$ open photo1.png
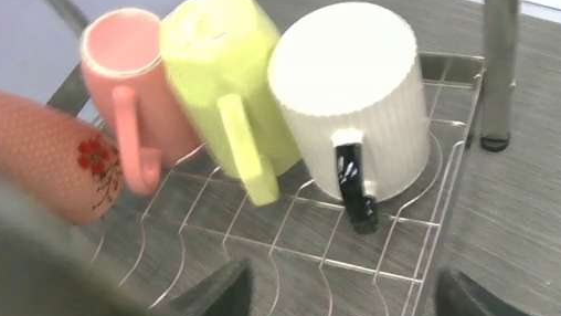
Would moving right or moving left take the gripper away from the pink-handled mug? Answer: Right.
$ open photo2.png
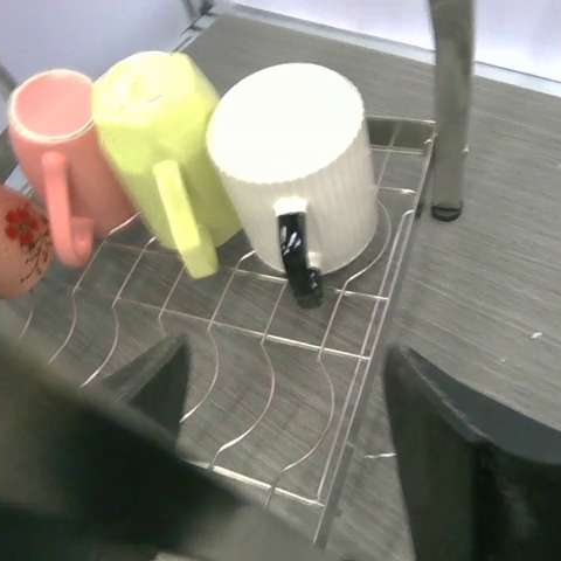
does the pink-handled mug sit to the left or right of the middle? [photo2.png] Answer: Left.
